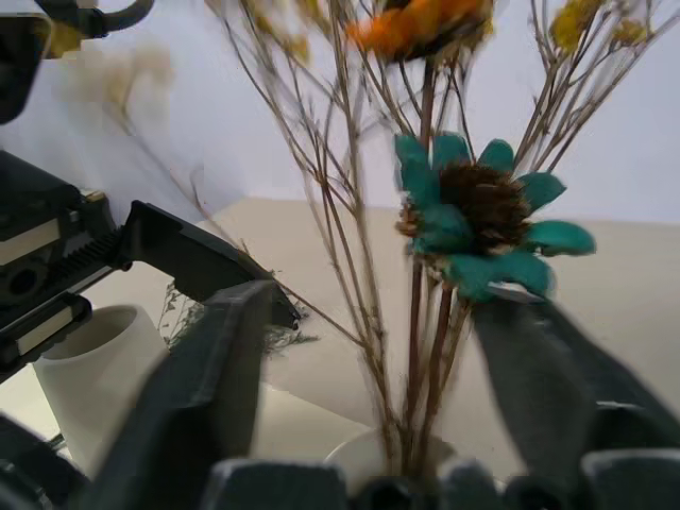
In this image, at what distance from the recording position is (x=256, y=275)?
145 mm

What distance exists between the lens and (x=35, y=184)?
11.7 cm

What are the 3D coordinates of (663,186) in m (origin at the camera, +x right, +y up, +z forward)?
(0.360, 0.074, 0.452)

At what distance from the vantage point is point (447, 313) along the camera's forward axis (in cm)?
11.6

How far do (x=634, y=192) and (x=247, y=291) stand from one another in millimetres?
530

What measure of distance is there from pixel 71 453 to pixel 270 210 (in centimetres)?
65.6

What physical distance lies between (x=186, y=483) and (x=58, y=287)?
0.09 m

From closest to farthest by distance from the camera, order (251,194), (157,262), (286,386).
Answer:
1. (157,262)
2. (286,386)
3. (251,194)

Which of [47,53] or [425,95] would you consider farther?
[47,53]

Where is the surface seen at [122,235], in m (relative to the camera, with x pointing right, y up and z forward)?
(-0.072, 0.007, 0.142)

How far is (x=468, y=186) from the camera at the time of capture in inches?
3.71

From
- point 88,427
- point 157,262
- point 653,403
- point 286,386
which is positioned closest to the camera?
point 653,403

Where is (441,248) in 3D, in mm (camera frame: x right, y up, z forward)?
(23, 1, 90)

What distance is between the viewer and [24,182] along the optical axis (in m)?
0.12

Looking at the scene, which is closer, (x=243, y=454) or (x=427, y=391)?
(x=243, y=454)

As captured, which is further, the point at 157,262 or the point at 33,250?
the point at 157,262

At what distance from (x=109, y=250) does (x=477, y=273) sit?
0.12 metres

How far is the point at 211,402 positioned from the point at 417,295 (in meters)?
0.08

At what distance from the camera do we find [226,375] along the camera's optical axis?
0.07 meters

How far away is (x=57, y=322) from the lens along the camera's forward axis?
0.14m

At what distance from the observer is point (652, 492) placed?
59mm

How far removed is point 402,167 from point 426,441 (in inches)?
4.52

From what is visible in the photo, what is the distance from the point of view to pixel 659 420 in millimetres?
70
